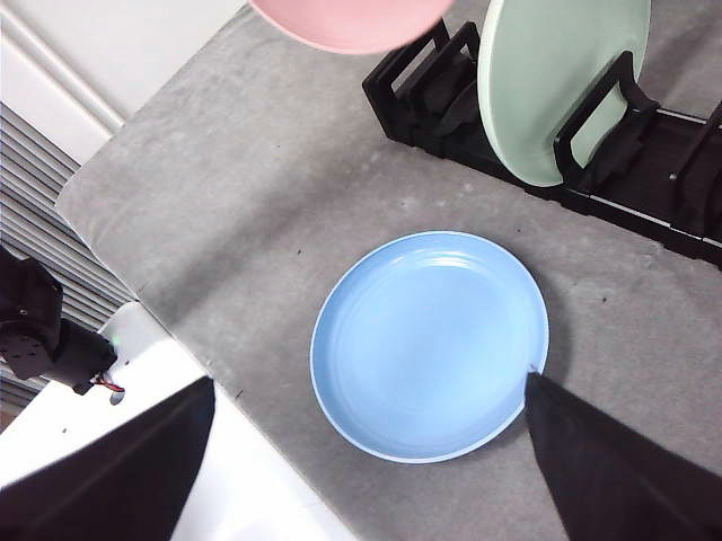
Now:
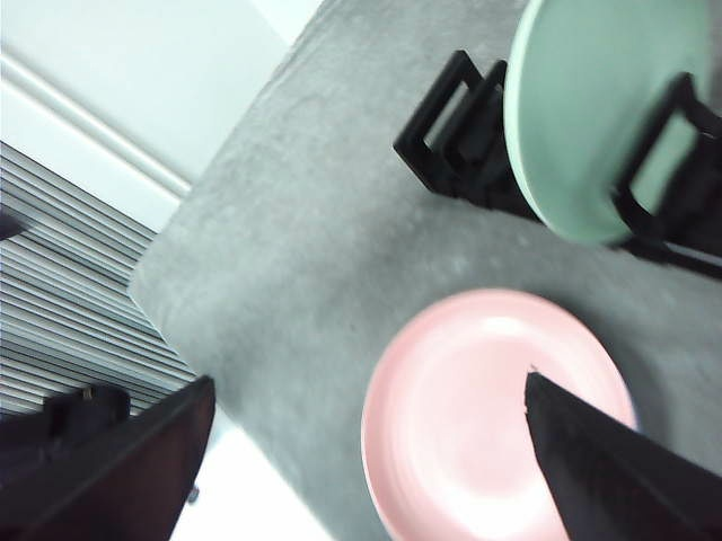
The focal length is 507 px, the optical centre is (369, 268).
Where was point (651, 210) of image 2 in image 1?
[584, 165]
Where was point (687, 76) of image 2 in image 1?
[630, 56]
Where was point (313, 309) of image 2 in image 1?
[260, 233]
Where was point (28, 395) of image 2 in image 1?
out of view
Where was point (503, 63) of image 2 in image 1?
[471, 25]
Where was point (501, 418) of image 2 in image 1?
[433, 331]
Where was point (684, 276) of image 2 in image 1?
[599, 225]
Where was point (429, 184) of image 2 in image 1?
[388, 129]
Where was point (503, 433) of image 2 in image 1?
[434, 343]
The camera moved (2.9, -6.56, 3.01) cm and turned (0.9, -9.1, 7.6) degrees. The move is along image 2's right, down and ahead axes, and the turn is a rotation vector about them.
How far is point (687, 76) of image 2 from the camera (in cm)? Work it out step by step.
Same point in image 1: (630, 56)
Lens distortion: small
Corrected for the turn = (630, 56) rotated by (-0.9, 9.1, -7.6) degrees = (705, 4)
Parallax in y = 4 − 76 = -72 px
Pixels from centre = 4 − 268 = -264 px
Depth = (focal length × move down − pixels from centre × move ahead) ÷ parallax = (507 × (-6.56) − (-264) × 3.01) ÷ (-72) = (-3325.92 − (-794.64)) ÷ (-72) = -2531.28 ÷ (-72) = 35.2 cm
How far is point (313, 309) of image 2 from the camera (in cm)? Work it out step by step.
Same point in image 1: (260, 233)
Lens distortion: small
Corrected for the turn = (260, 233) rotated by (-0.9, 9.1, -7.6) degrees = (339, 251)
Parallax in y = 251 − 309 = -58 px
Pixels from centre = 251 − 268 = -17 px
Depth = (focal length × move down − pixels from centre × move ahead) ÷ parallax = (507 × (-6.56) − (-17) × 3.01) ÷ (-58) = (-3325.92 − (-51.17)) ÷ (-58) = -3274.75 ÷ (-58) = 56.5 cm
